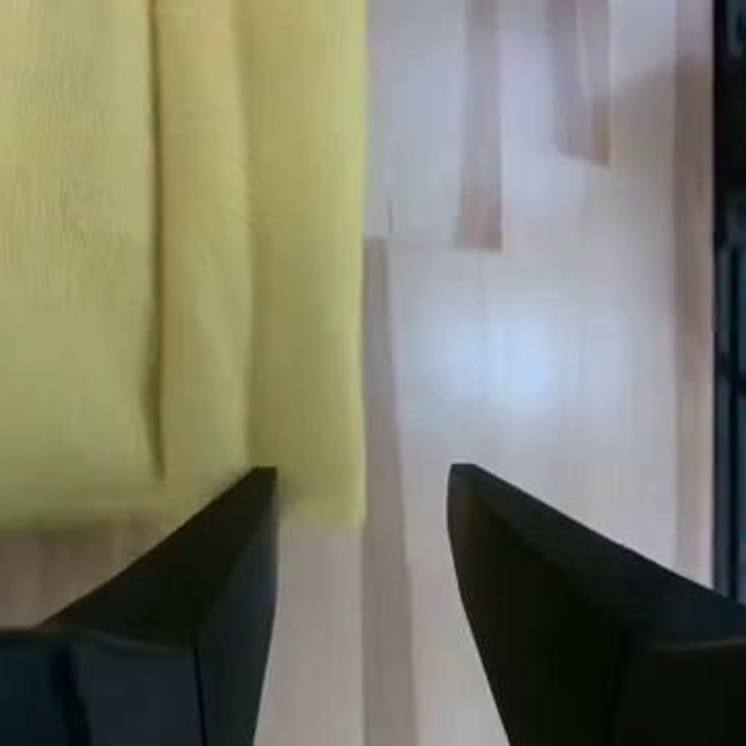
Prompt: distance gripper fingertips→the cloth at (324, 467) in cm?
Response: 1.4 centimeters

